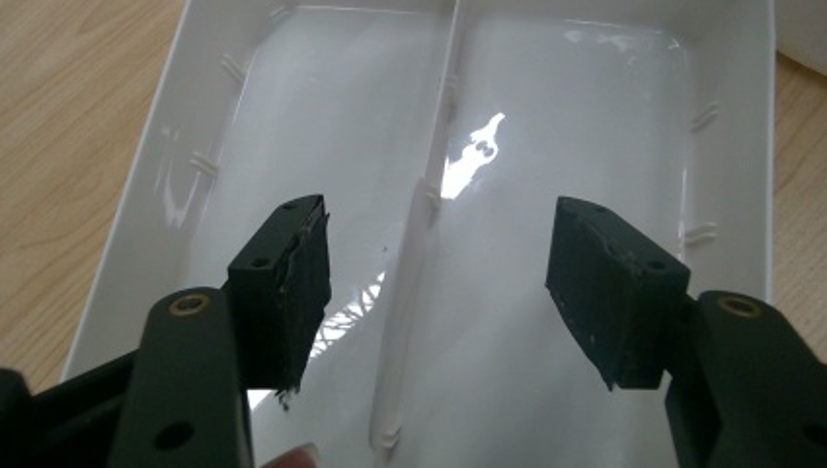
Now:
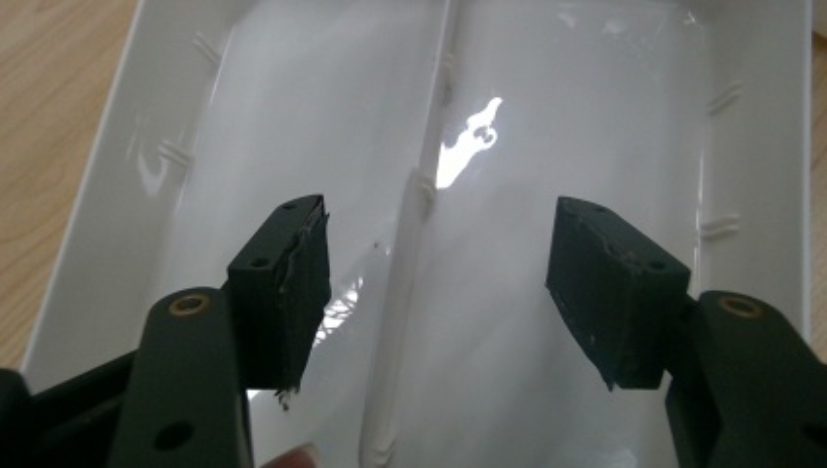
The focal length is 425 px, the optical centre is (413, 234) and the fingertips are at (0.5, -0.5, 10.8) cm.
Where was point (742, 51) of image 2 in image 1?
[719, 75]
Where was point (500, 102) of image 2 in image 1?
[502, 118]
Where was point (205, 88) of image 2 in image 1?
[231, 105]
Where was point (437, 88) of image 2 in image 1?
[443, 105]
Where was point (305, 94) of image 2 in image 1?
[321, 110]
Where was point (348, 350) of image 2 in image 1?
[358, 348]
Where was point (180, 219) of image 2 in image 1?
[205, 225]
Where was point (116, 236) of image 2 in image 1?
[149, 240]
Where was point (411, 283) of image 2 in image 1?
[416, 284]
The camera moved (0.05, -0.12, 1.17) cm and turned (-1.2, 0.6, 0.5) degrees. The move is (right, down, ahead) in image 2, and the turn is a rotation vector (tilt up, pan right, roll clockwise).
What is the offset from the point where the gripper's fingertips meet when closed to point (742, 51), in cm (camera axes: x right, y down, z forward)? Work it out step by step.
In image 1: (719, 75)
Lens distortion: small
With the camera's turn undone = (719, 75) rotated by (1.2, -0.6, -0.5) degrees = (713, 63)
Shift in x = 713 - 742 = -29 px
Pixels from centre = 713 - 413 = 300 px
Depth = (focal length * move right - pixels from centre * move ahead) / shift = (425 * 0.05 - 300 * 1.17) / (-29) = (21.25 - 351) / (-29) = -329.75 / (-29) = 11.4 cm
Right of the camera = (x - centre x) * depth / focal length = (742 - 413) * 11.4 / 425 = 8.8 cm
Down from the camera = (y - centre y) * depth / focal length = (51 - 234) * 11.4 / 425 = -4.9 cm
From the fingertips = (right, down, depth) - fingertips = (8.8, -4.9, 11.4) - (0.5, -0.5, 10.8) = (8.3, -4.4, 0.6) cm
Would the fingertips close on that exact spot? no
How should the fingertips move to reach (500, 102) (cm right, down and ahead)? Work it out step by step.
In image 1: (502, 118)
Lens distortion: small
With the camera's turn undone = (502, 118) rotated by (1.2, -0.6, -0.5) degrees = (497, 108)
Shift in y = 108 - 102 = 6 px, too small to triangulate
Depth by eye: about 13.5 cm
Right of the camera = (x - centre x) * depth / focal length = (500 - 413) * 13.5 / 425 = 2.8 cm
Down from the camera = (y - centre y) * depth / focal length = (102 - 234) * 13.5 / 425 = -4.2 cm
From the fingertips = (right, down, depth) - fingertips = (2.8, -4.2, 13.5) - (0.5, -0.5, 10.8) = (2.3, -3.7, 2.7) cm
Would the fingertips close on that exact spot? no
